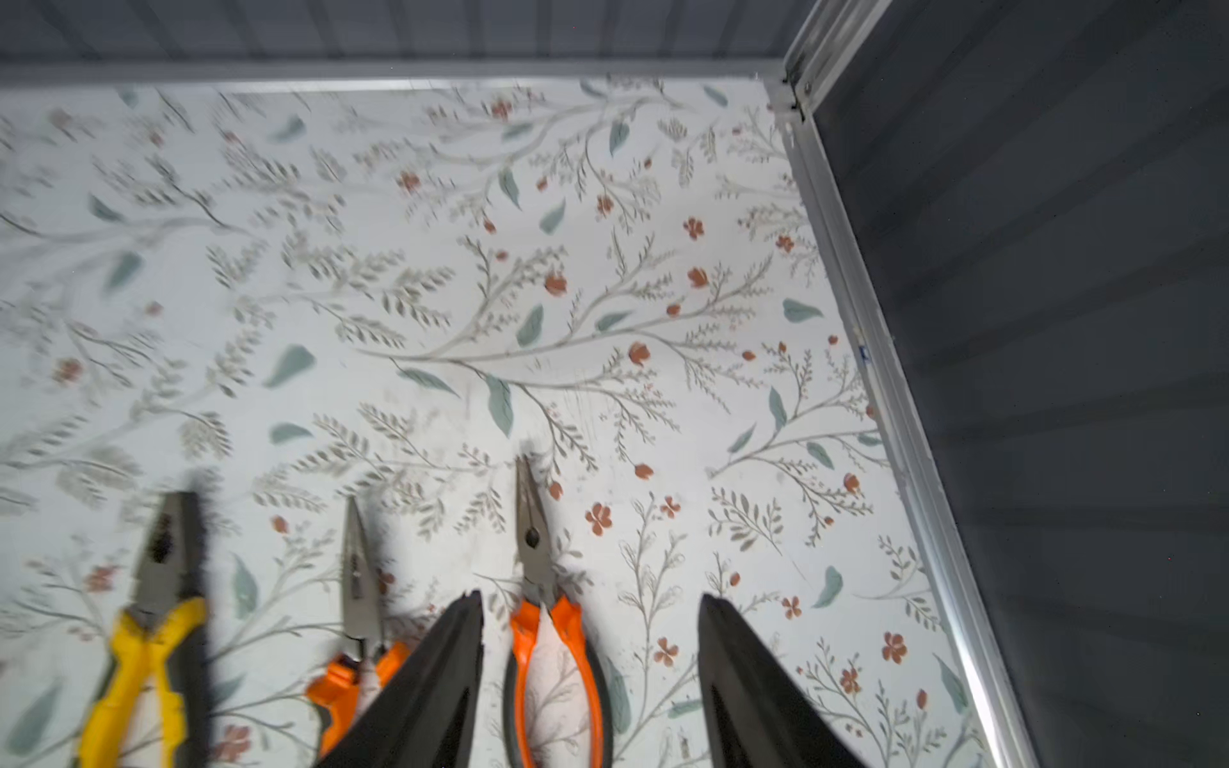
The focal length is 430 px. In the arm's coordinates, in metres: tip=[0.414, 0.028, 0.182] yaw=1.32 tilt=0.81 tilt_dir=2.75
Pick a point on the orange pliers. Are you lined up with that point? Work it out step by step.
Orange pliers: pixel (335, 692)
Spot straight below the gripper: (557, 571)
Error right in the image: about -0.105 m
Error up in the image: about -0.050 m
Image right, in the arm's axes = (cos(yaw), sin(yaw)) = (cos(1.32), sin(1.32)) = (0.248, 0.969)
Image up, in the arm's axes = (-sin(yaw), cos(yaw)) = (-0.969, 0.248)
Move = error right * image right + error up * image up = -0.105 * (0.248, 0.969) + (-0.050) * (-0.969, 0.248) = (0.022, -0.114) m
Goal = tip + move = (0.414, 0.028) + (0.022, -0.114) = (0.436, -0.086) m
Length of the move = sqrt(0.022^2 + (-0.114)^2) = 0.116 m
Lined up (within 0.02 m)? 0.116 >= 0.02, so no
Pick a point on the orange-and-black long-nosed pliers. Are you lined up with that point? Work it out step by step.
Orange-and-black long-nosed pliers: pixel (544, 593)
Spot straight below the gripper: (557, 571)
Error right in the image: about -0.007 m
Error up in the image: about -0.010 m
Image right, in the arm's axes = (cos(yaw), sin(yaw)) = (cos(1.32), sin(1.32)) = (0.248, 0.969)
Image up, in the arm's axes = (-sin(yaw), cos(yaw)) = (-0.969, 0.248)
Move = error right * image right + error up * image up = -0.007 * (0.248, 0.969) + (-0.010) * (-0.969, 0.248) = (0.008, -0.009) m
Goal = tip + move = (0.414, 0.028) + (0.008, -0.009) = (0.422, 0.019) m
Length of the move = sqrt(0.008^2 + (-0.009)^2) = 0.012 m
Lined up (within 0.02 m)? 0.012 < 0.02, so yes
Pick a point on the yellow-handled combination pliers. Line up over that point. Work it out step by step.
Yellow-handled combination pliers: pixel (160, 625)
Spot straight below the gripper: (557, 571)
Error right in the image: about -0.190 m
Error up in the image: about -0.023 m
Image right, in the arm's axes = (cos(yaw), sin(yaw)) = (cos(1.32), sin(1.32)) = (0.248, 0.969)
Image up, in the arm's axes = (-sin(yaw), cos(yaw)) = (-0.969, 0.248)
Move = error right * image right + error up * image up = -0.190 * (0.248, 0.969) + (-0.023) * (-0.969, 0.248) = (-0.025, -0.190) m
Goal = tip + move = (0.414, 0.028) + (-0.025, -0.190) = (0.389, -0.162) m
Length of the move = sqrt((-0.025)^2 + (-0.190)^2) = 0.192 m
Lined up to begin with (within 0.02 m)? 0.192 >= 0.02, so no
